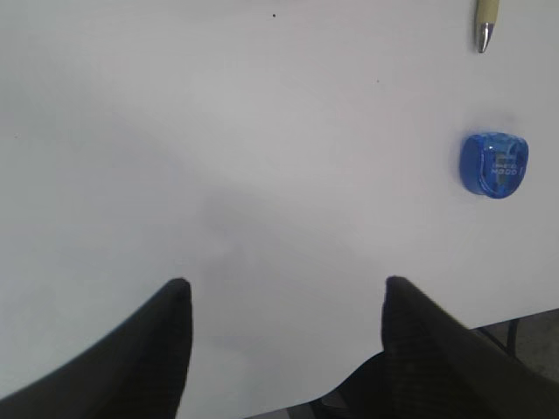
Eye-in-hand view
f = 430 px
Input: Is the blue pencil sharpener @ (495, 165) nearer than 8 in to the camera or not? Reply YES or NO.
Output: NO
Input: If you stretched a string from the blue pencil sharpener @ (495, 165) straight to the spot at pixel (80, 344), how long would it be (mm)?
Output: 262 mm
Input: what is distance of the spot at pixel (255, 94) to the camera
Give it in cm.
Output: 24 cm
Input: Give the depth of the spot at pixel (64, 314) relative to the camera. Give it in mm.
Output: 242 mm
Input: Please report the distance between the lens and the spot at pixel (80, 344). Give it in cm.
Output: 25 cm
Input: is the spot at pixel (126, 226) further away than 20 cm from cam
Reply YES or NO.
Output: YES
